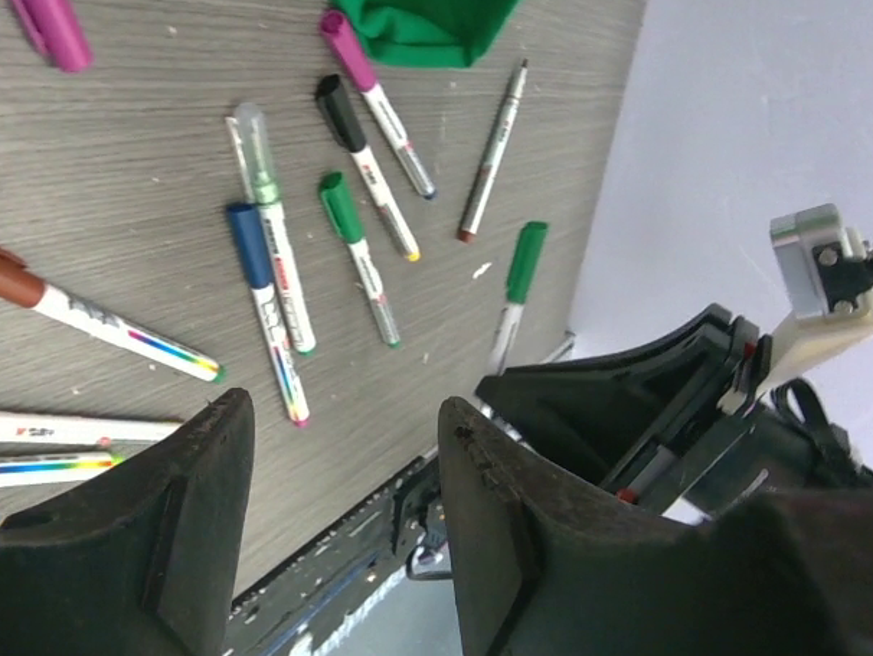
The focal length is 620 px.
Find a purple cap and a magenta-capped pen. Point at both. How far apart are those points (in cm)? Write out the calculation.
Purple cap: at (337, 33), depth ≈ 27.1 cm
Magenta-capped pen: at (66, 52), depth ≈ 18.4 cm
Gap in the image plane ≈ 9.1 cm
Depth gap = 27.1 - 18.4 = 8.7 cm
Distance = √(gap in the image plane² + depth gap²) = √(9.1² + 8.7²) = 12.6 cm
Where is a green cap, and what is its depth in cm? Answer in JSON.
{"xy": [333, 192], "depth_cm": 30.6}
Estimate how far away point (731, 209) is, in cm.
65.1
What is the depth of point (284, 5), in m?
0.255
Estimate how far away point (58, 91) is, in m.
0.195
